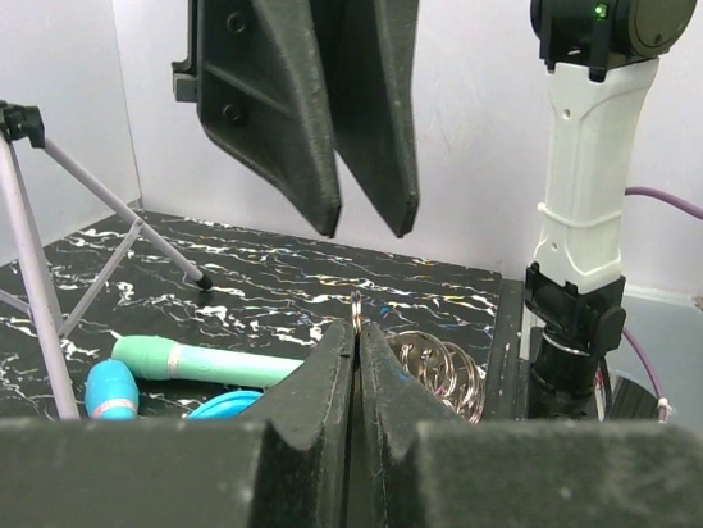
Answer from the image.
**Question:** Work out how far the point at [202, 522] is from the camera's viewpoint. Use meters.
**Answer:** Somewhere near 0.030 meters.

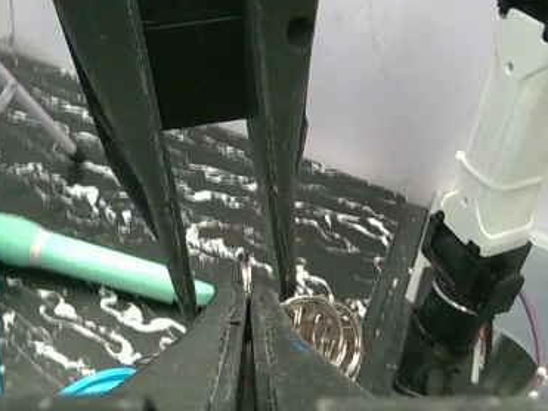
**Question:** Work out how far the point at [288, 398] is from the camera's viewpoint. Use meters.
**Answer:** Somewhere near 0.076 meters.

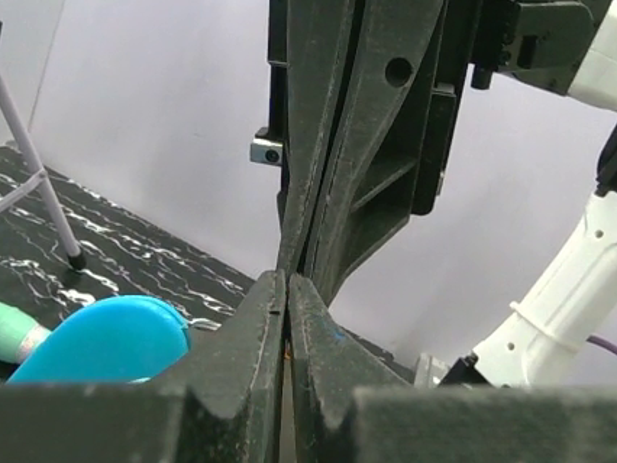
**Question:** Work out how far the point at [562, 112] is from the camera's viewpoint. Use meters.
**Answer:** Somewhere near 0.724 meters.

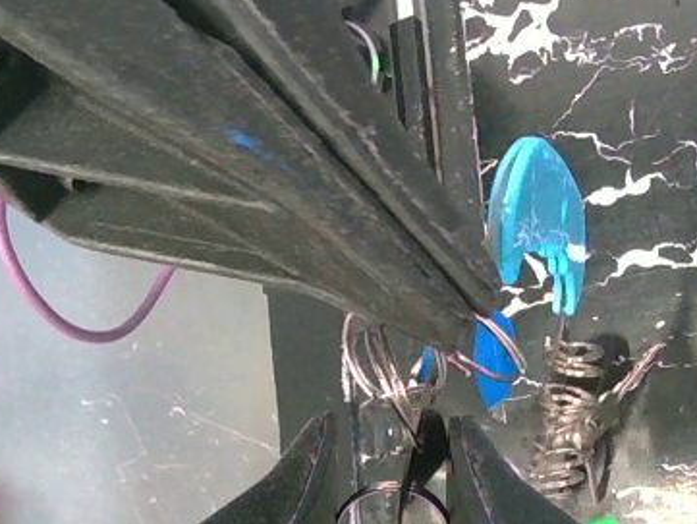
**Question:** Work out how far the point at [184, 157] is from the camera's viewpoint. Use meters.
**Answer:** Somewhere near 0.117 meters.

